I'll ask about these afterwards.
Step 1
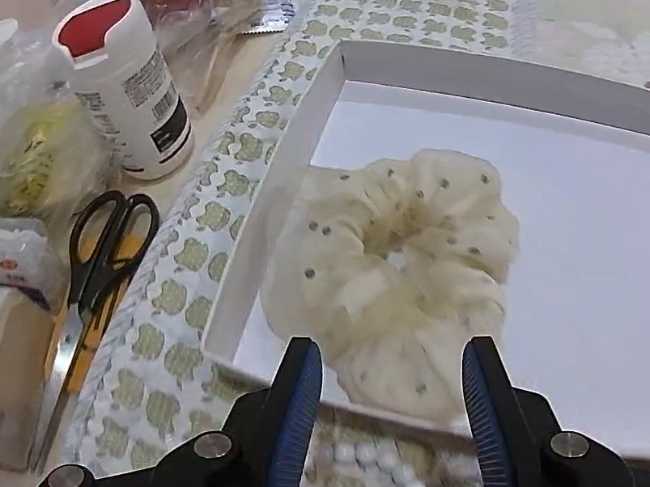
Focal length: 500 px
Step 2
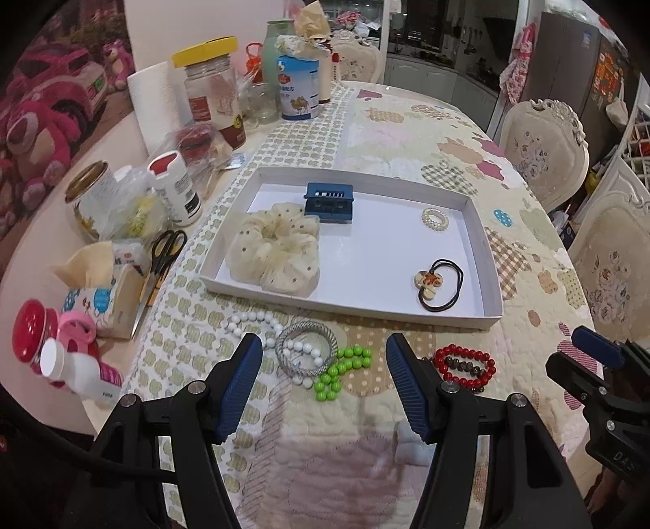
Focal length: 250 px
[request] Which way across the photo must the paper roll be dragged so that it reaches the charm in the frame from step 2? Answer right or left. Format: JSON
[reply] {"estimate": "right"}
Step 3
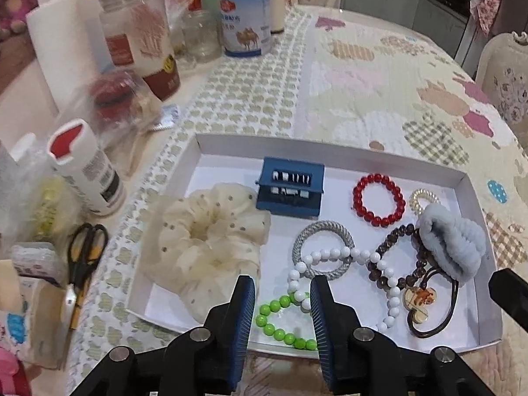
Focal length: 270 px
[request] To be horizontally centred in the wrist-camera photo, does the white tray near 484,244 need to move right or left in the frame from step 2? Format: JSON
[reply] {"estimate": "left"}
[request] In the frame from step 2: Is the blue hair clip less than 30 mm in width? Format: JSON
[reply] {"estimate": false}
